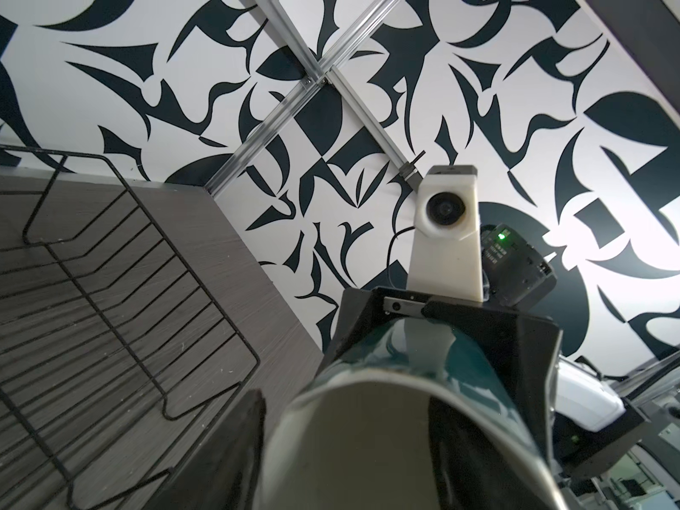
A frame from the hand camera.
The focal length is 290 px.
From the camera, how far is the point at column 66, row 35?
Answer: 34.9 cm
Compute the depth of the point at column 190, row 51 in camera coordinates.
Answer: 47.3 cm
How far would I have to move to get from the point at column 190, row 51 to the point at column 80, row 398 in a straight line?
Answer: 49.2 cm
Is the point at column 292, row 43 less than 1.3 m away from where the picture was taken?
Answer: Yes
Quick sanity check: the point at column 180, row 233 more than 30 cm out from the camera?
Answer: Yes
